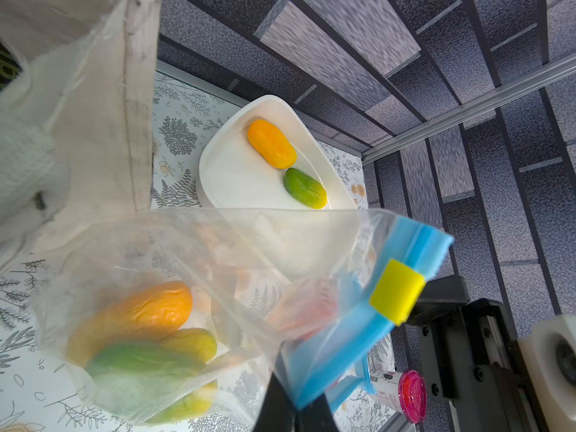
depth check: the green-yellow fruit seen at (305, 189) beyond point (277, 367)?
yes

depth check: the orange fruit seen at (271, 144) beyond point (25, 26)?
yes

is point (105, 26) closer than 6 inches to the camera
yes

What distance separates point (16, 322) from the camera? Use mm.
251 millimetres

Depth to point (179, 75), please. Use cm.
44.1 centimetres

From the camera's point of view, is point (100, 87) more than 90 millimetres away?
yes

